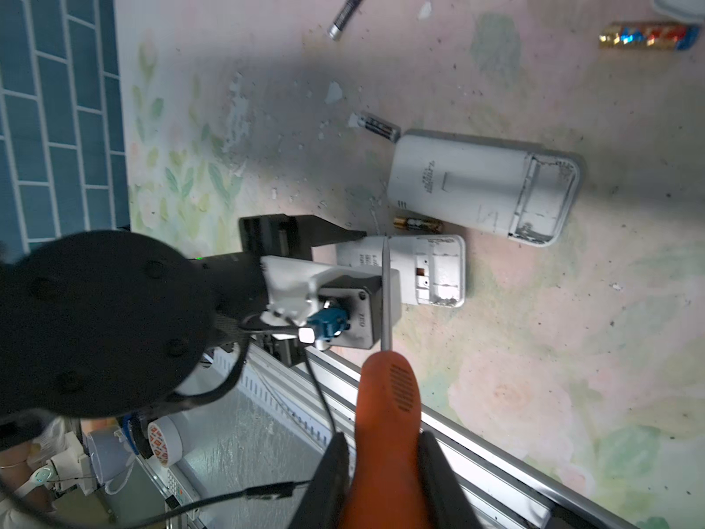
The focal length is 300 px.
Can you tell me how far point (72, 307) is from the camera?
0.099 meters

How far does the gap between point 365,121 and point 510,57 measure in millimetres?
119

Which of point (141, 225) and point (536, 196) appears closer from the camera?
point (536, 196)

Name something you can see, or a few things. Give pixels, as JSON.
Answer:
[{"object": "screwdriver", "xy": [386, 398]}]

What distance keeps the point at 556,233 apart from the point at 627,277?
4.9 cm

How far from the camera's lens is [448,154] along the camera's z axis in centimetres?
22.0

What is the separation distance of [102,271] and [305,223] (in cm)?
12.4

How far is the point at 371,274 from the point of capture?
16.2 centimetres

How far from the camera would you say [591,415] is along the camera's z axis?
0.639 feet

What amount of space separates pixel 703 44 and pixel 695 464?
231 mm

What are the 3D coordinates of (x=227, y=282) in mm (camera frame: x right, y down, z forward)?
(-77, 11, 193)

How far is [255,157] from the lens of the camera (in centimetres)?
37.6

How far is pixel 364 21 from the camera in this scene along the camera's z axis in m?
0.266

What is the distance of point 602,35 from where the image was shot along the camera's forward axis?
171 millimetres

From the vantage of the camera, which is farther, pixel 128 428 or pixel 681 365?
pixel 128 428

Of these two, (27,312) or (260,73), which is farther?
(260,73)

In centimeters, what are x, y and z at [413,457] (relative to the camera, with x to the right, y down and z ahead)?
(1.6, 4.8, 7.6)

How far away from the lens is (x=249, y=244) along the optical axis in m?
0.236
